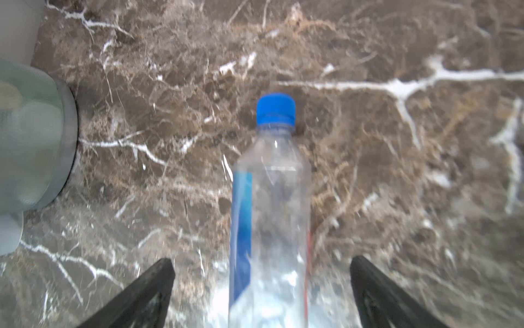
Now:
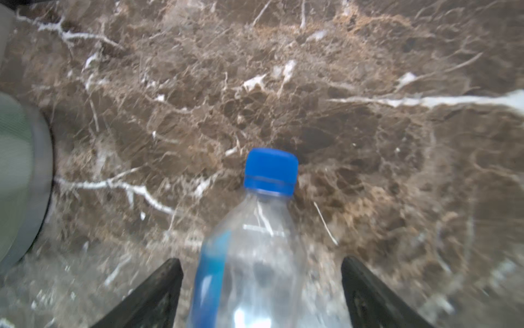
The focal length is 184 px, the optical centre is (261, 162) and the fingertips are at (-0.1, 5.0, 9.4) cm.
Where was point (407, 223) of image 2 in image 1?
[317, 170]
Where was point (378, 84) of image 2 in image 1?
[309, 72]
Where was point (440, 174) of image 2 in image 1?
[341, 137]
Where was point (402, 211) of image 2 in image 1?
[315, 162]
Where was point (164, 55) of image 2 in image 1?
[164, 43]
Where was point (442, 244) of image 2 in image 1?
[337, 183]
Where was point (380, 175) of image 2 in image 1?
[304, 137]
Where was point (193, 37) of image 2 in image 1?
[185, 30]
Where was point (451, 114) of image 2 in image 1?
[353, 95]
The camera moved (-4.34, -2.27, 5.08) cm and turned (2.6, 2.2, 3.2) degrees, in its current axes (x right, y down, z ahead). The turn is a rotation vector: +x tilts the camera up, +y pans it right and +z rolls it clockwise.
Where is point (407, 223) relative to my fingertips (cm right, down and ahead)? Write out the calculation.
Match in image 1: (317, 170)
Lens distortion: small
Without the rotation = (317, 170) rotated by (-2.6, -2.2, -3.2) degrees = (310, 175)
Disparity in x = 310 - 407 = -97 px
Pixels from centre = 310 - 261 = 49 px
Depth = (focal length × move right - pixels from centre × move ahead) / disparity = (184 × (-4.34) - 49 × 5.08) / (-97) = (-798.56 - 248.92) / (-97) = -1047.48 / (-97) = 10.8 cm
Right of the camera ≈ 8.6 cm
Down from the camera ≈ 3.4 cm
From the fingertips = (right, down, depth) - fingertips = (8.6, 3.4, 10.8) - (-0.1, 5.0, 9.4) = (8.7, -1.6, 1.4) cm
Between the fingers? no
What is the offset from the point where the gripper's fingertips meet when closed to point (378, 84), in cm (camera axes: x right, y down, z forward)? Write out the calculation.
Match in image 1: (309, 72)
Lens distortion: small
Without the rotation = (309, 72) rotated by (-2.6, -2.2, -3.2) degrees = (296, 81)
Disparity in x = 296 - 378 = -82 px
Pixels from centre = 296 - 261 = 35 px
Depth = (focal length × move right - pixels from centre × move ahead) / disparity = (184 × (-4.34) - 35 × 5.08) / (-82) = (-798.56 - 177.8) / (-82) = -976.36 / (-82) = 11.9 cm
Right of the camera ≈ 7.6 cm
Down from the camera ≈ -4.7 cm
From the fingertips = (right, down, depth) - fingertips = (7.6, -4.7, 11.9) - (-0.1, 5.0, 9.4) = (7.7, -9.7, 2.5) cm
Between the fingers? no
